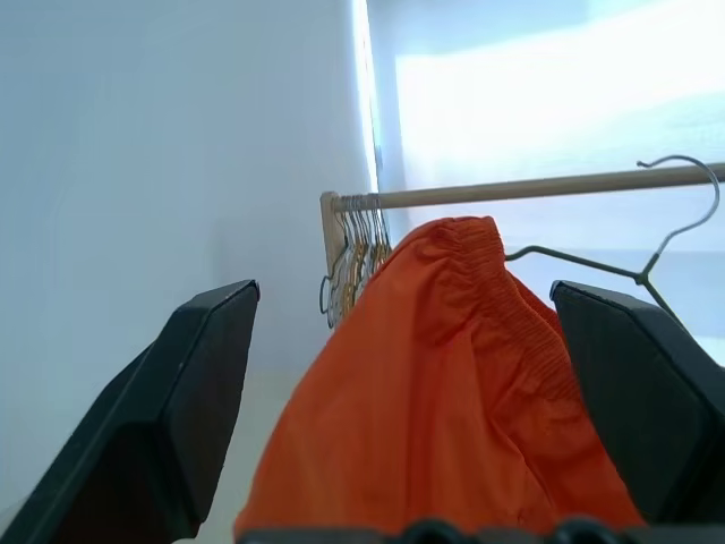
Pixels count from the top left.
the spot at (204, 221) distance from viewpoint	33 in
camera depth of the spot at (7, 282)	22 in
the spot at (14, 341) camera depth	22 in
